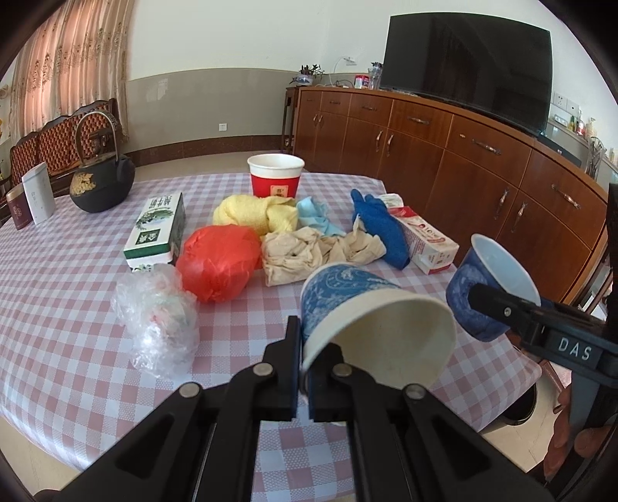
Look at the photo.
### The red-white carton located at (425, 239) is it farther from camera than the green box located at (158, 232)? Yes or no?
Yes.

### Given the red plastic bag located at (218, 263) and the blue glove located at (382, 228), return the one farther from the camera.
blue glove

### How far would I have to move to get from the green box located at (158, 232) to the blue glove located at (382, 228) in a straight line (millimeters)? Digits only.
251

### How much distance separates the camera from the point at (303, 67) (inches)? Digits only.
70.6

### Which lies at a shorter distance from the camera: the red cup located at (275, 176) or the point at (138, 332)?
point at (138, 332)

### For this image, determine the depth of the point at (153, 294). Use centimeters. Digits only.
13.7

